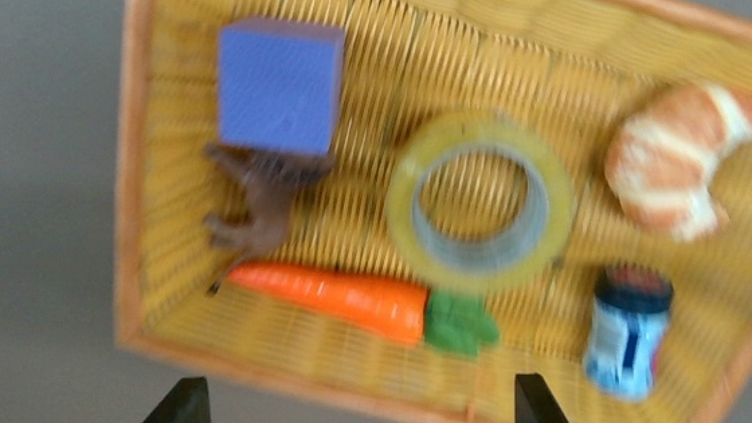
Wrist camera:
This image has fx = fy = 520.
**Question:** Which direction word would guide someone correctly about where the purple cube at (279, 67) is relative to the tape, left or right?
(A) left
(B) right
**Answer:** (A)

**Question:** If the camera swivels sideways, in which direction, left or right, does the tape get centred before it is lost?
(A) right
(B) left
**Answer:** (A)

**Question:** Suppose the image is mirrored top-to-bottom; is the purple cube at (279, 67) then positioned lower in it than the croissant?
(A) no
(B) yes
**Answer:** (B)

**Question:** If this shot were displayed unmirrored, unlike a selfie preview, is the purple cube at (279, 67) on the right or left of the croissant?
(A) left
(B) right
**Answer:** (A)

